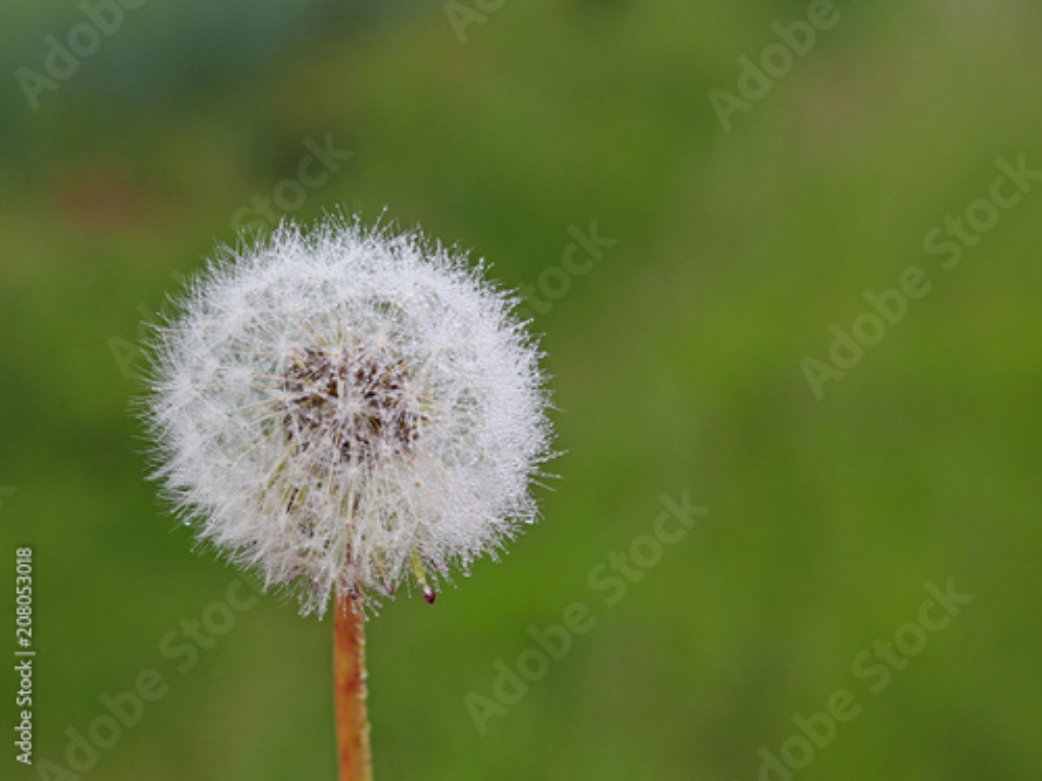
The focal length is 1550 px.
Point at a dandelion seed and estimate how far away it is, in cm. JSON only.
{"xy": [349, 413], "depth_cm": 16.9}
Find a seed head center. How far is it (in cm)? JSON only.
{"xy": [351, 405], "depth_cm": 16.9}
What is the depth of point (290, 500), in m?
0.17
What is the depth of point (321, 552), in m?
0.17
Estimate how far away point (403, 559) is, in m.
0.17
